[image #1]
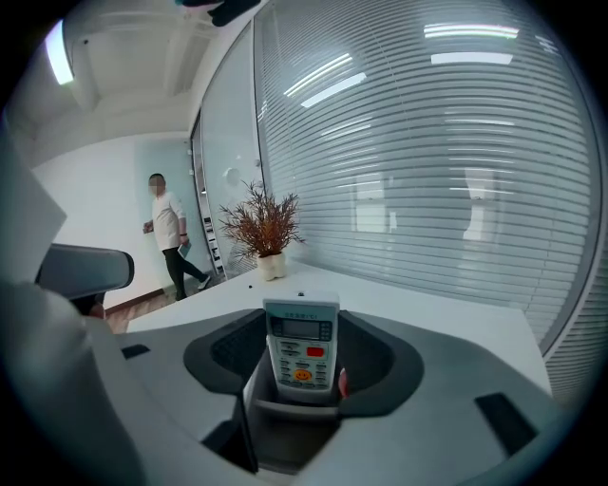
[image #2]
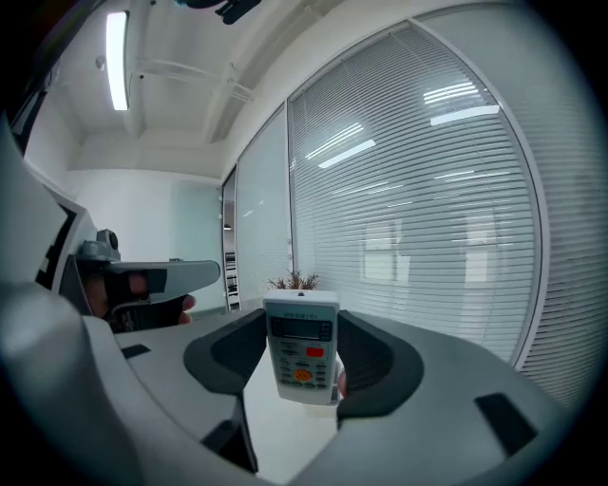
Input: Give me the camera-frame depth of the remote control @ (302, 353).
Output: about 89 millimeters
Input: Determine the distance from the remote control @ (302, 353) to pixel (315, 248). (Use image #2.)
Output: about 668 millimeters
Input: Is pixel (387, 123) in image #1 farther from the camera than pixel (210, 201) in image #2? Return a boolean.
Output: false
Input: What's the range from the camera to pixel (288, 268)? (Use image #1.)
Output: about 518 millimeters
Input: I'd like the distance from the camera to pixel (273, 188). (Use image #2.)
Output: about 1026 millimeters
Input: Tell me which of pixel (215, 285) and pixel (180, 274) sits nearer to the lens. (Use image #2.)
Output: pixel (180, 274)
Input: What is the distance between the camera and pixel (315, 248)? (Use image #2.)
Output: about 752 millimeters
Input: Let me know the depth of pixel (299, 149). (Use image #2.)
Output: about 824 millimeters
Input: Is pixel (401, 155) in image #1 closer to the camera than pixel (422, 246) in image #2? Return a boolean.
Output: true
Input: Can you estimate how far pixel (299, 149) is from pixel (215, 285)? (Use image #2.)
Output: about 2436 millimeters
